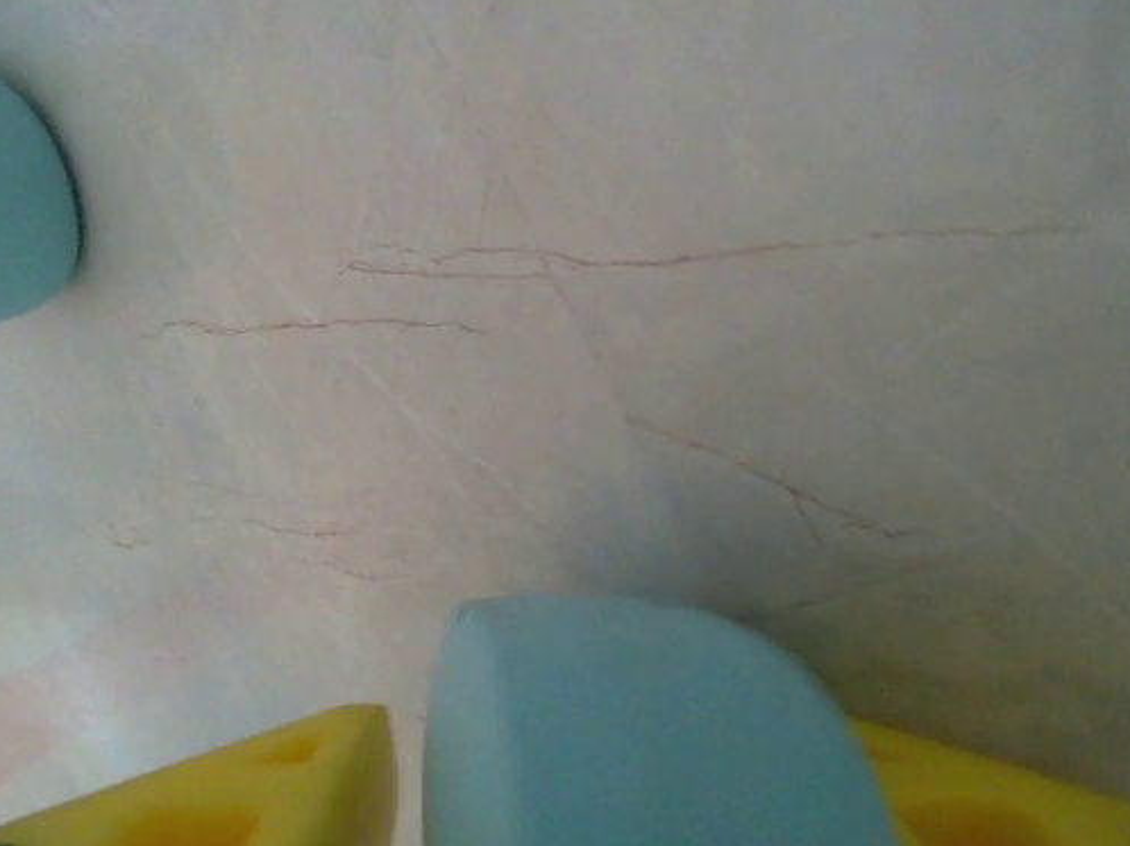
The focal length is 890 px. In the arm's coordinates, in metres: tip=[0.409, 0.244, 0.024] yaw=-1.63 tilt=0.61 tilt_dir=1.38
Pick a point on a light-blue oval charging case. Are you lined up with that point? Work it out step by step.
Light-blue oval charging case: pixel (641, 776)
Where the gripper would land if it went straight down: (632, 689)
Offset right in the image ≈ 0.021 m
Offset up in the image ≈ 0.025 m, after correcting for the viewing angle (in raw pixels, the point is below the landing spot)
Image right, in the arm's axes = (cos(yaw), sin(yaw)) = (cos(-1.63), sin(-1.63)) = (-0.059, -0.998)
Image up, in the arm's axes = (-sin(yaw), cos(yaw)) = (0.998, -0.059)
Move = offset right × image right + offset up × image up = 0.021 × (-0.059, -0.998) + 0.025 × (0.998, -0.059) = (0.024, -0.022) m
Target = tip + move = (0.409, 0.244) + (0.024, -0.022) = (0.433, 0.222) m
Distance to move = √(0.024² + (-0.022)²) = 0.033 m
Lined up (within 0.02 m)? 0.033 ≥ 0.02, so no
